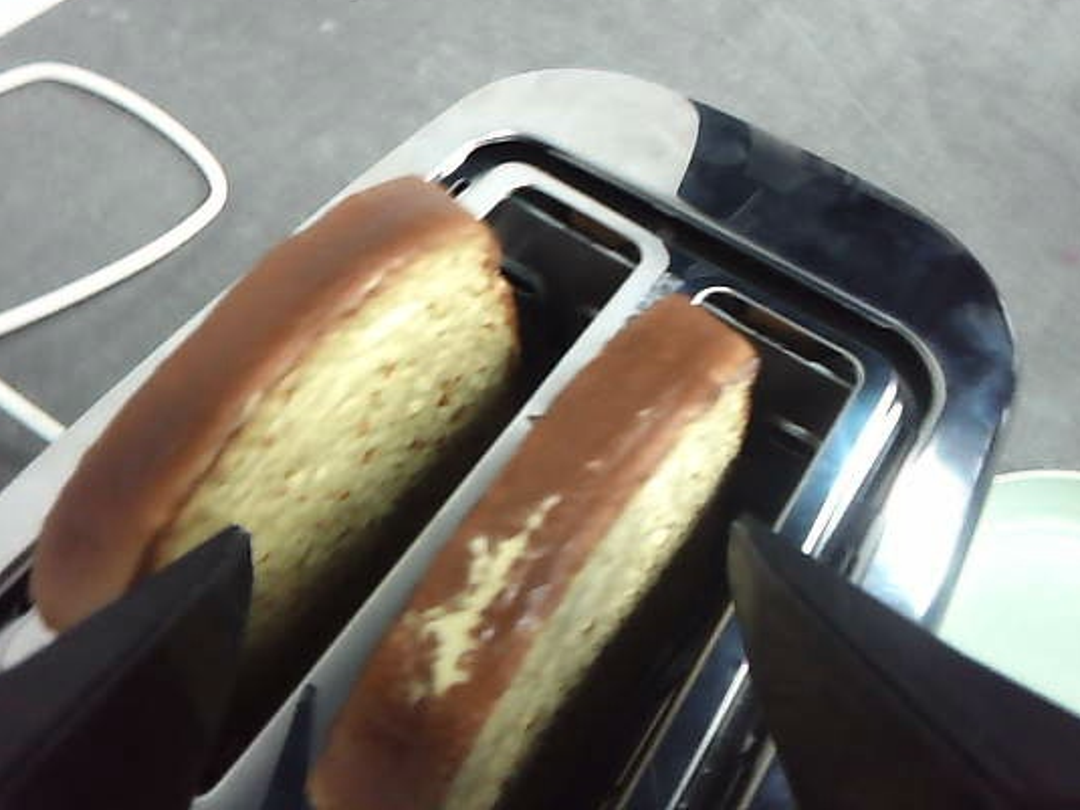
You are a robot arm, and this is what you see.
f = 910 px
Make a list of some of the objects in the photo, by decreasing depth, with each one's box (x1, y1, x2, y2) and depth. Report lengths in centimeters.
- bread slice: [30, 178, 517, 669]; 14.8 cm
- bread slice: [309, 297, 757, 810]; 12.1 cm

